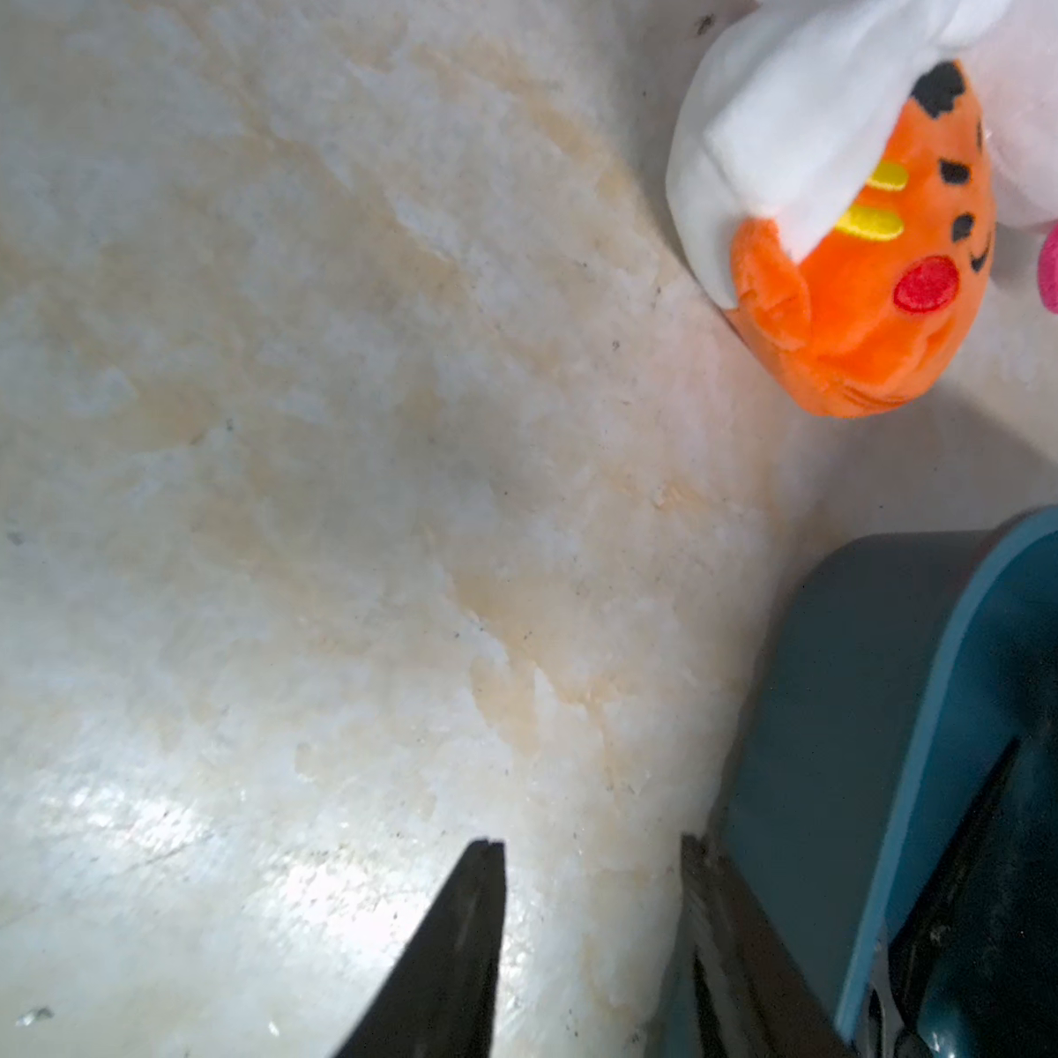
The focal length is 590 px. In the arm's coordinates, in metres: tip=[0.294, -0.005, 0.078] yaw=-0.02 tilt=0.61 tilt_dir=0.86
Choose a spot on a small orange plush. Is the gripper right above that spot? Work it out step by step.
Small orange plush: pixel (856, 321)
Where the gripper would land: (501, 737)
Error right in the picture ≈ 0.066 m
Error up in the picture ≈ 0.093 m
Picture right, in the arm's axes = (cos(yaw), sin(yaw)) = (cos(-0.02), sin(-0.02)) = (1.000, -0.020)
Picture up, in the arm's axes = (-sin(yaw), cos(yaw)) = (0.020, 1.000)
Move = error right * picture right + error up * picture up = 0.066 * (1.000, -0.020) + 0.093 * (0.020, 1.000) = (0.068, 0.092) m
New position = tip + move = (0.294, -0.005) + (0.068, 0.092) = (0.362, 0.087) m
Length of the move = sqrt(0.068^2 + 0.092^2) = 0.114 m
Lined up (within 0.02 m)? 0.114 >= 0.02, so no
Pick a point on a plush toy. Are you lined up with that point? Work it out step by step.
Plush toy: pixel (827, 174)
Where the gripper would land: (501, 737)
Error right in the picture ≈ 0.050 m
Error up in the picture ≈ 0.116 m
Picture right, in the arm's axes = (cos(yaw), sin(yaw)) = (cos(-0.02), sin(-0.02)) = (1.000, -0.020)
Picture up, in the arm's axes = (-sin(yaw), cos(yaw)) = (0.020, 1.000)
Move = error right * picture right + error up * picture up = 0.050 * (1.000, -0.020) + 0.116 * (0.020, 1.000) = (0.052, 0.115) m
New position = tip + move = (0.294, -0.005) + (0.052, 0.115) = (0.346, 0.110) m
Length of the move = sqrt(0.052^2 + 0.115^2) = 0.126 m
Lined up (within 0.02 m)? 0.126 >= 0.02, so no
